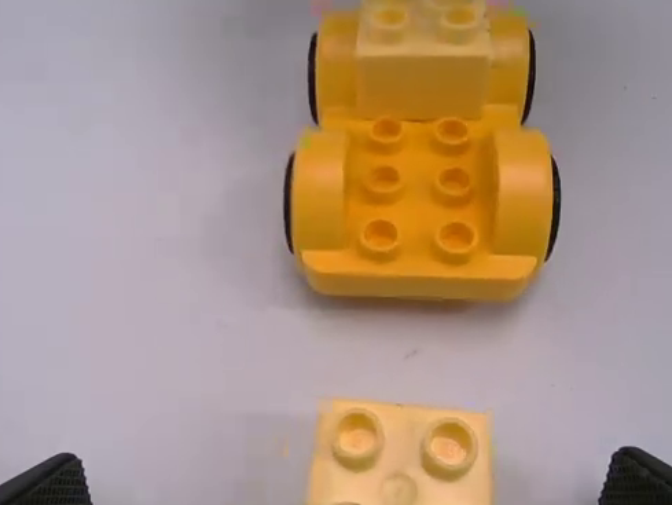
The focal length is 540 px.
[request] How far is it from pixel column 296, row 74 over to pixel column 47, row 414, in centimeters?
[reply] About 12.9 centimeters
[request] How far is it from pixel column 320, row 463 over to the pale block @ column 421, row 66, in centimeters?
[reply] About 9.2 centimeters
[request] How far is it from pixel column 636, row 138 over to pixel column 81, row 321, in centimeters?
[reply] About 16.5 centimeters
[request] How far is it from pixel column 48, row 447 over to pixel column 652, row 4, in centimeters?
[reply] About 23.6 centimeters
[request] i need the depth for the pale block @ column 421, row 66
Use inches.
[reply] About 5.1 inches
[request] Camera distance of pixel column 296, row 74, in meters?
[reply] About 0.187 meters
